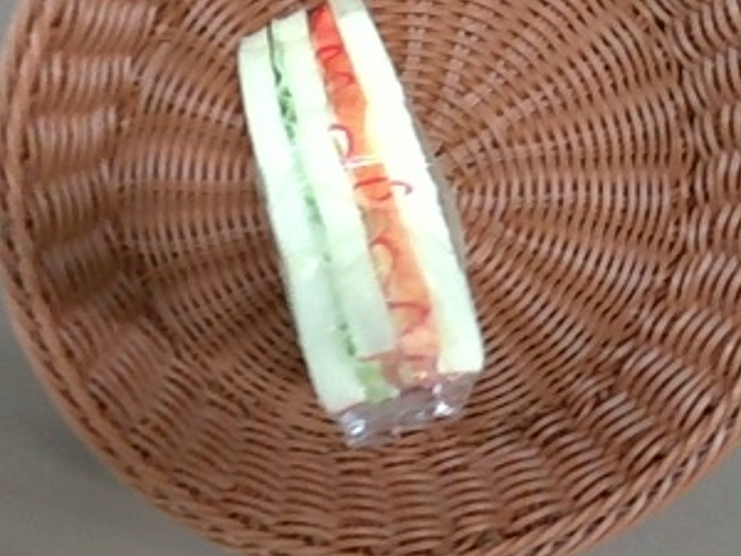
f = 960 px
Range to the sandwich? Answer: 28.5 centimeters
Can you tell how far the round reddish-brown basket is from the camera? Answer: 36.8 centimeters
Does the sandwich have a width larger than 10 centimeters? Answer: Nope
